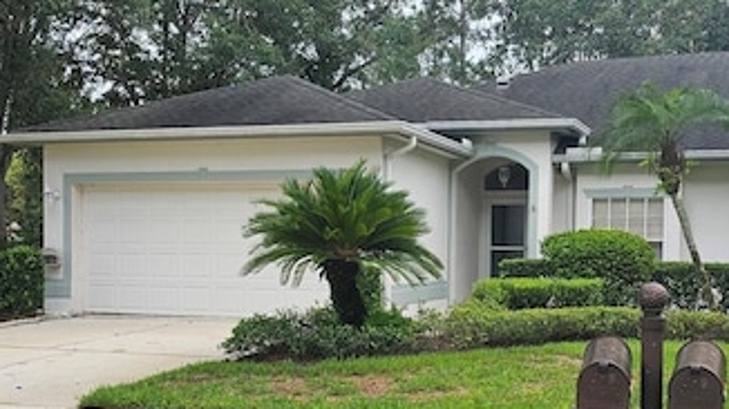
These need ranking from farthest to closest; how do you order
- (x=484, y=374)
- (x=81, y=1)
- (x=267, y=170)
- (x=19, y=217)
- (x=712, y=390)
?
1. (x=19, y=217)
2. (x=81, y=1)
3. (x=267, y=170)
4. (x=484, y=374)
5. (x=712, y=390)

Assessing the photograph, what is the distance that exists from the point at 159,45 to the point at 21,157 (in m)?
12.6

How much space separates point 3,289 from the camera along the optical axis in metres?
13.4

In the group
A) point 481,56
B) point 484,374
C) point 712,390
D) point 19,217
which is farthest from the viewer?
point 19,217

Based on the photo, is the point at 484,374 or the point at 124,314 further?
the point at 124,314

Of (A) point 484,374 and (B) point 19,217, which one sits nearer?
(A) point 484,374

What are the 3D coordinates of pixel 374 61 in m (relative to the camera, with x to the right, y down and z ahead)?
(0.35, -4.49, 28.38)

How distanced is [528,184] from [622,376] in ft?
45.6

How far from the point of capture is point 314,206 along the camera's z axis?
9.10 metres

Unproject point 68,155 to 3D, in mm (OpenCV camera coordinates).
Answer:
(-4694, -754, 14439)

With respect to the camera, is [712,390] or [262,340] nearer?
[712,390]

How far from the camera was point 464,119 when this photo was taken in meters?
15.6

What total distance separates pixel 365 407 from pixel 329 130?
22.1ft

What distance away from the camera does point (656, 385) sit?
9.25ft

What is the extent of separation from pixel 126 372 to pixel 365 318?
2.56m

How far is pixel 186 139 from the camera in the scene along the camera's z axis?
44.9 ft

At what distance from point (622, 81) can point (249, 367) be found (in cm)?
1292

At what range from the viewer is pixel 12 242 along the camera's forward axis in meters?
22.4

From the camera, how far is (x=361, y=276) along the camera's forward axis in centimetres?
943

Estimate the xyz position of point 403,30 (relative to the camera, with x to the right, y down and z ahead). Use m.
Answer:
(1.26, -5.41, 28.05)

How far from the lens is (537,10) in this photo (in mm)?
30803

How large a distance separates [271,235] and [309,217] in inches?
18.9

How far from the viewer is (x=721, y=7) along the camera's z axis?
2919 centimetres
